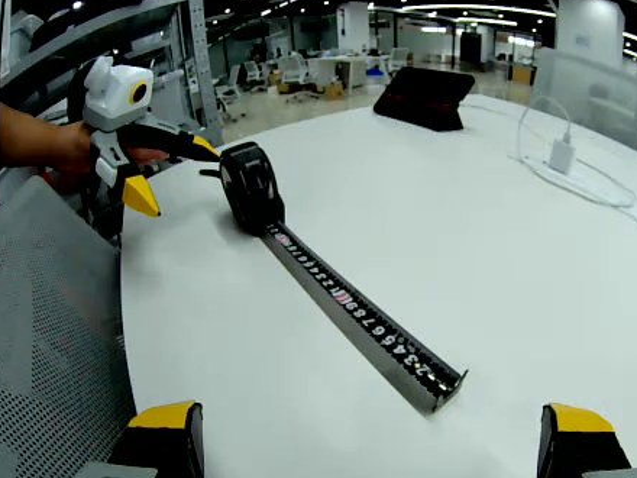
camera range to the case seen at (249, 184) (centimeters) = 29
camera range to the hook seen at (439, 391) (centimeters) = 15
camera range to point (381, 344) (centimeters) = 18
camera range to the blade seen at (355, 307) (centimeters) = 21
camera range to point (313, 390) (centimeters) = 18
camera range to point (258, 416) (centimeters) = 17
